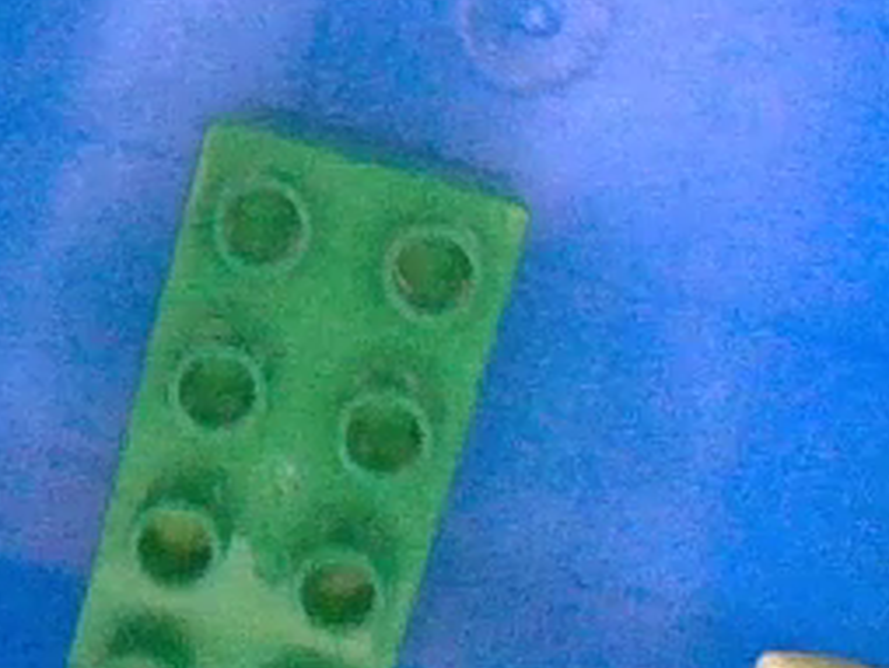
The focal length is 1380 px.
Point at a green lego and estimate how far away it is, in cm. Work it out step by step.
Pixel: (292, 501)
Opposite edges: (131, 417), (446, 499)
Size in pixels = √((446 − 131)² + (499 − 417)²) = 325 px
Physical size ≈ 3.1 cm
Distance from the camera = focal length × physical size / size in pixels = 1380 × 3.1 / 325 = 13.2 cm
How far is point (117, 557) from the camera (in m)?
0.132
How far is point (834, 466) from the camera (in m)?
0.149
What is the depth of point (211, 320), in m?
0.129
